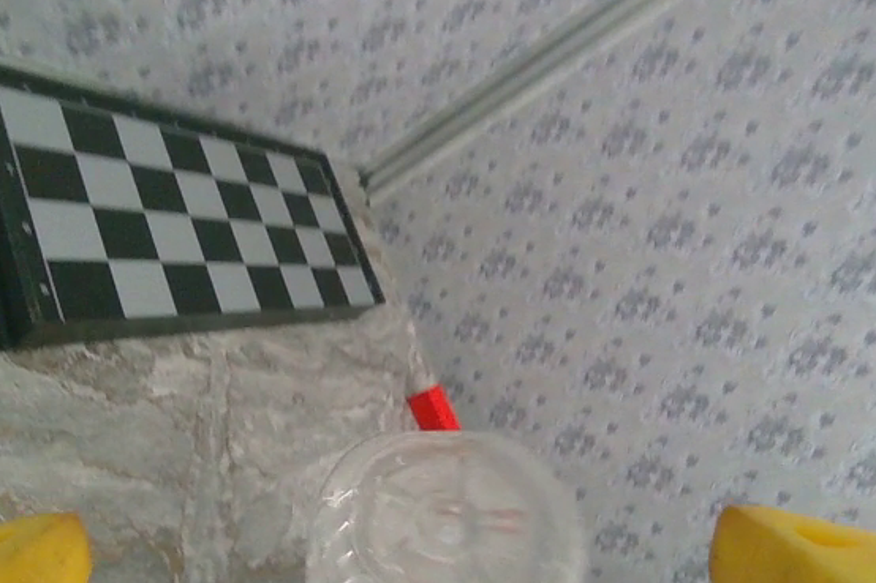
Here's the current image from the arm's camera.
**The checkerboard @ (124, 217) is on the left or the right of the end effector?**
Pretty sure it's left.

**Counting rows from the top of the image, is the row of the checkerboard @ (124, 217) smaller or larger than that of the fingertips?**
The row number is smaller for the checkerboard @ (124, 217).

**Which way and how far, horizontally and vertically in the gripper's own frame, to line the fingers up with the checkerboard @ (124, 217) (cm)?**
It's 18.3 cm to the left and 5.0 cm down in the gripper's frame.

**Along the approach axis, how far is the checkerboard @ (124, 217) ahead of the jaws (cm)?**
Something like 33.3 cm.

